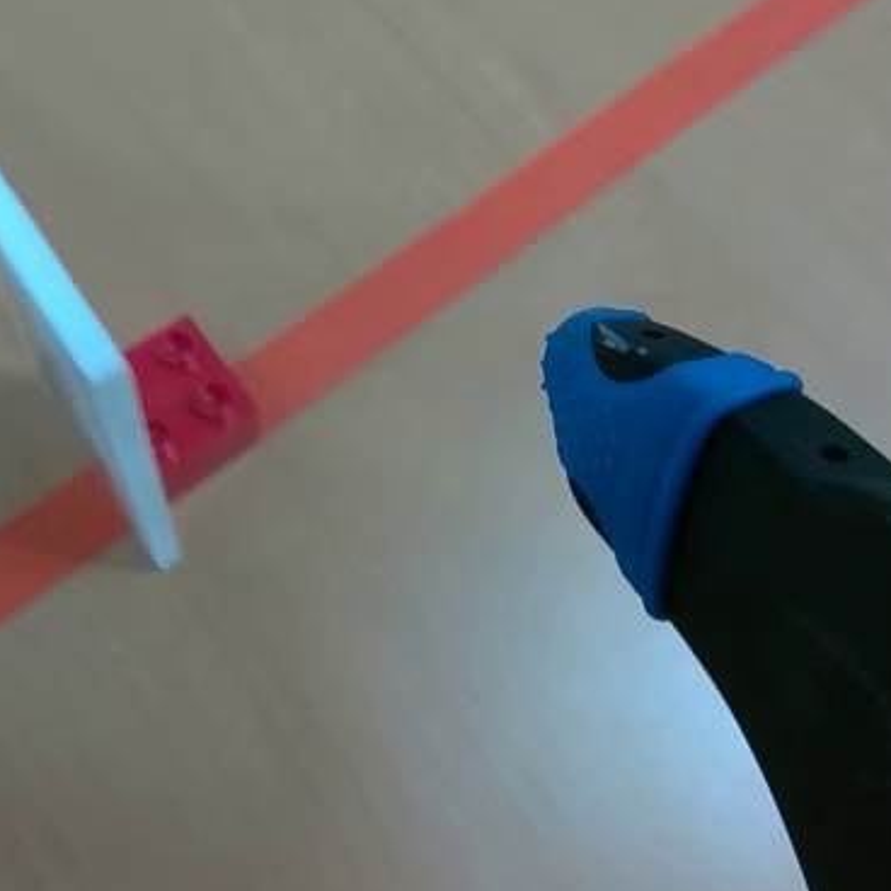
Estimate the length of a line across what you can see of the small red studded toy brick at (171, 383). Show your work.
Actual size ≈ 3.7 cm
Endpoints: (145, 338), (221, 465)
Size in the image = √((221 − 145)² + (465 − 338)²) = 148 px
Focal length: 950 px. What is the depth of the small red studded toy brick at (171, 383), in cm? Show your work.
Distance = focal length × actual size ÷ size in the image = 950 × 3.7 ÷ 148 = 23.8 cm
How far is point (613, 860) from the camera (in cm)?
19.6
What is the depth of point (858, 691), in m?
0.072
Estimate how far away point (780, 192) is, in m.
0.262
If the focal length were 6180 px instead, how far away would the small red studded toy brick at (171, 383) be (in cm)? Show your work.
Distance = focal length × actual size ÷ size in the image = 6180 × 3.7 ÷ 148 = 154.5 cm
